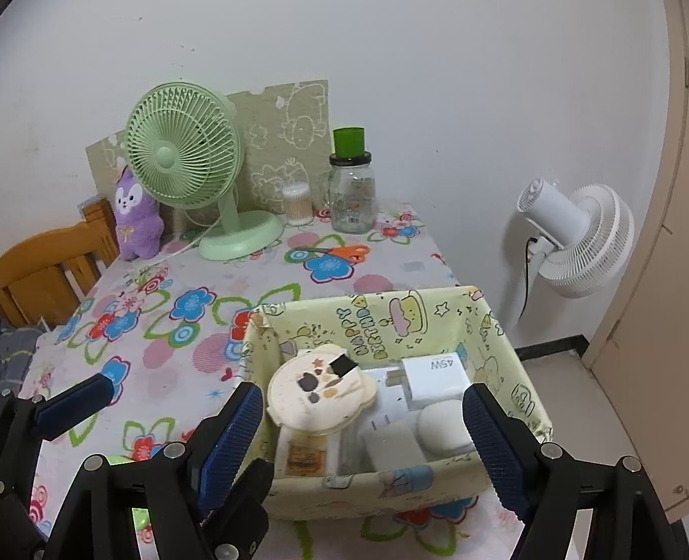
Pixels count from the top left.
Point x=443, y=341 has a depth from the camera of 11in.
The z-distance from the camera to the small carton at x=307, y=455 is 7in.
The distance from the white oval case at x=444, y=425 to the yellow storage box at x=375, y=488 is 4in.
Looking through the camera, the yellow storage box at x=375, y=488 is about 5in away.
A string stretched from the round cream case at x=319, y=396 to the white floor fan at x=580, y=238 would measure 25in.
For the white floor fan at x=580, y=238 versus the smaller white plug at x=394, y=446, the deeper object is the white floor fan.
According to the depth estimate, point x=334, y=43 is 19in from the camera.
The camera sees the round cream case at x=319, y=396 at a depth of 8in.
